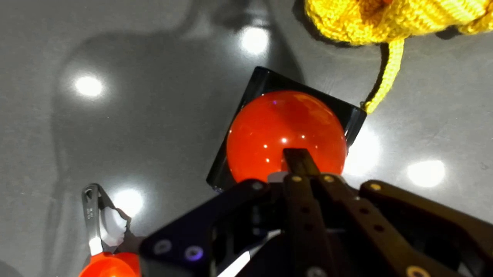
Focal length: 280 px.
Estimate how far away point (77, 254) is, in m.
0.33
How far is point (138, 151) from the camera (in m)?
0.32
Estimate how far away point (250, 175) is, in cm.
19.8
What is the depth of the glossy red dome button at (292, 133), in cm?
20.3
